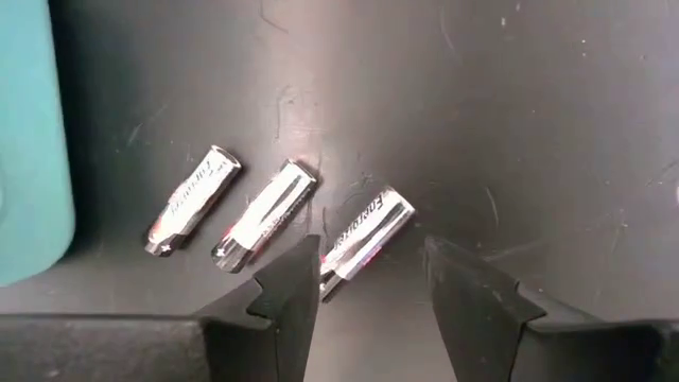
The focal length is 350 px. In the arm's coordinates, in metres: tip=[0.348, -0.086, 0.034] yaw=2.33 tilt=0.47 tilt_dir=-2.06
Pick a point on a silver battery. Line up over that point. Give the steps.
Silver battery: at (380, 221)
Where the gripper would land: (378, 250)
Error right in the image ≈ 0.001 m
Error up in the image ≈ 0.011 m
Image right, in the arm's axes = (cos(yaw), sin(yaw)) = (cos(2.33), sin(2.33)) = (-0.688, 0.725)
Image up, in the arm's axes = (-sin(yaw), cos(yaw)) = (-0.725, -0.688)
Move = error right × image right + error up × image up = 0.001 × (-0.688, 0.725) + 0.011 × (-0.725, -0.688) = (-0.009, -0.007) m
Goal = tip + move = (0.348, -0.086) + (-0.009, -0.007) = (0.339, -0.093) m
Length of the move = √((-0.009)² + (-0.007)²) = 0.011 m
Lined up to begin with (within 0.02 m)? 0.011 < 0.02, so yes
